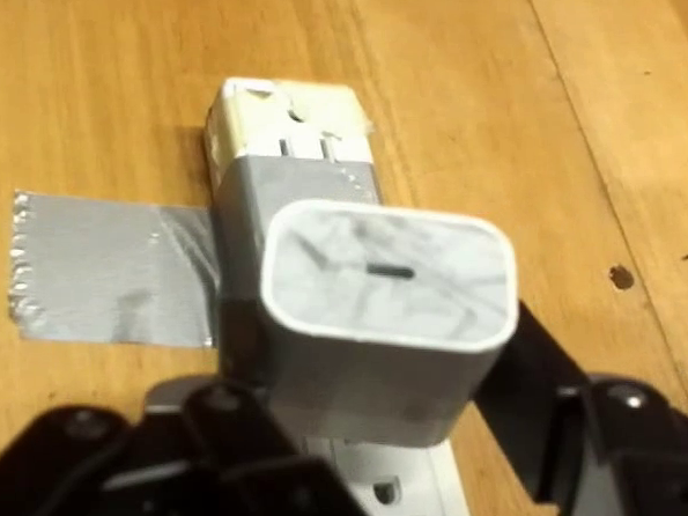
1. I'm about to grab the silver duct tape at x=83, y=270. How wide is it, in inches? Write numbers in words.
two inches
